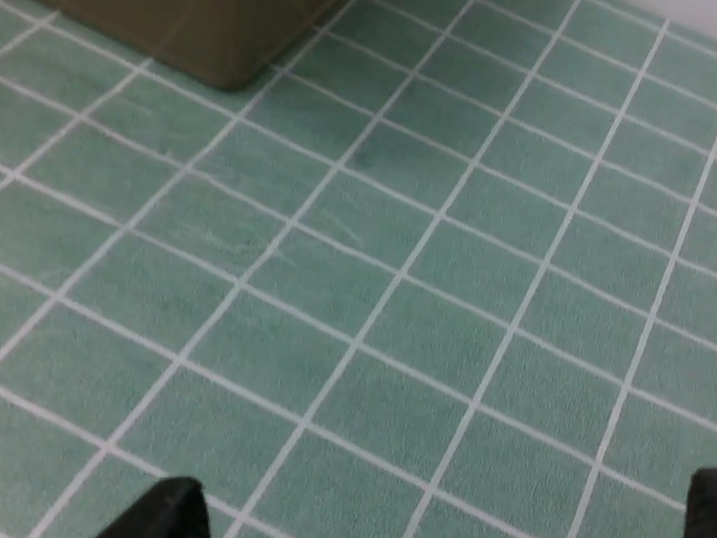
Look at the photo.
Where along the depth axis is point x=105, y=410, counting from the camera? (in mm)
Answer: 288
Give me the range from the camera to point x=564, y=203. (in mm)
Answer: 361
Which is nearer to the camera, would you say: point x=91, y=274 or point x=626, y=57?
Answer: point x=91, y=274
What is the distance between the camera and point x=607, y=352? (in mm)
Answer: 326
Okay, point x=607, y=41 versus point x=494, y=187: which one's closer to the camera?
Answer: point x=494, y=187
